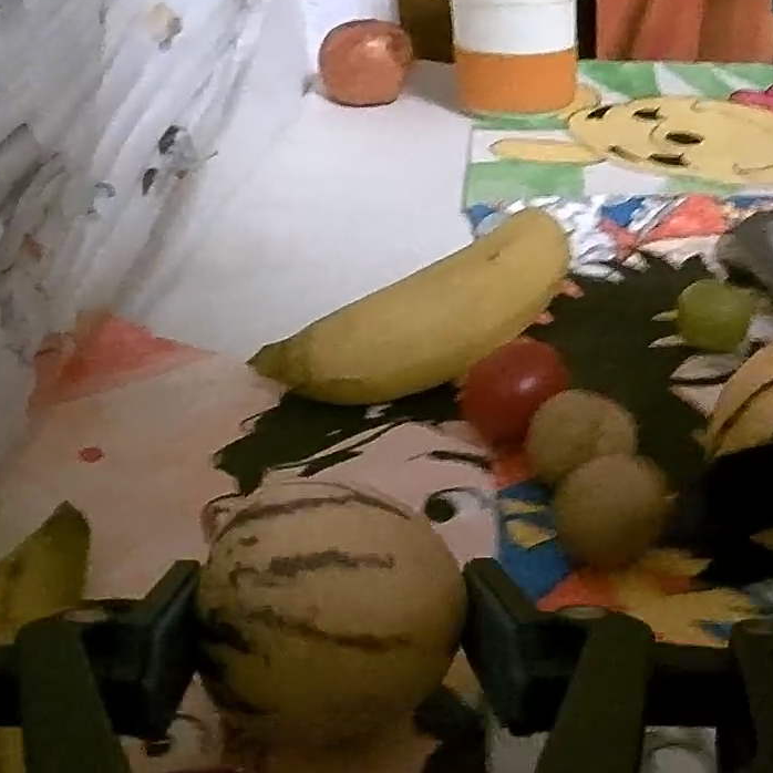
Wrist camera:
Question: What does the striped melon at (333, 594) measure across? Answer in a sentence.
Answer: The width across the striped melon at (333, 594) works out to 0.044 metres.

